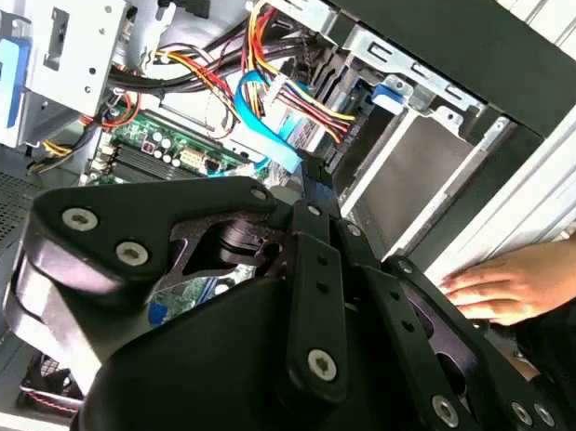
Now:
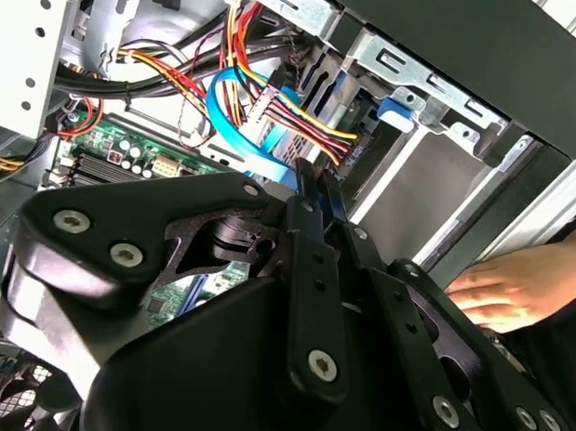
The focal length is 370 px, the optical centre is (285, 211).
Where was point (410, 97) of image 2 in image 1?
[399, 84]
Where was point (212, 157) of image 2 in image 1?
[234, 149]
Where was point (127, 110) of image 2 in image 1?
[160, 106]
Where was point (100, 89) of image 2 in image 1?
[140, 84]
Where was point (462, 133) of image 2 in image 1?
[446, 116]
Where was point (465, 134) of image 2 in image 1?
[450, 117]
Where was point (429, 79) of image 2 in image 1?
[413, 67]
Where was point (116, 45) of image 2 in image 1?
[154, 47]
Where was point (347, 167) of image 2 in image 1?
[346, 144]
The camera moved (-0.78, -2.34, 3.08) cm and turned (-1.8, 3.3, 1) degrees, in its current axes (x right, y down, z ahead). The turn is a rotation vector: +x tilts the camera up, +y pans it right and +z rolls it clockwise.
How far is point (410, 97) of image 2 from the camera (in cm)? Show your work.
Same point in image 1: (399, 84)
Lens distortion: small
Corrected for the turn = (399, 84) rotated by (1.8, -3.3, -1) degrees = (375, 71)
Shift in x = 375 - 410 = -35 px
Pixels from centre = 375 - 285 = 90 px
Depth = (focal length * move right - pixels from centre * move ahead) / shift = (370 * (-0.78) - 90 * 3.08) / (-35) = (-288.6 - 277.2) / (-35) = -565.8 / (-35) = 16.2 cm
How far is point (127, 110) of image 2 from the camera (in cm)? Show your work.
Same point in image 1: (160, 106)
Lens distortion: small
Corrected for the turn = (160, 106) rotated by (1.8, -3.3, -1) degrees = (132, 93)
Shift in y = 93 - 110 = -17 px
Pixels from centre = 93 - 211 = -118 px
Depth = (focal length * move down - pixels from centre * move ahead) / shift = (370 * (-2.34) - (-118) * 3.08) / (-17) = (-865.8 - (-363.44)) / (-17) = -502.36 / (-17) = 29.6 cm
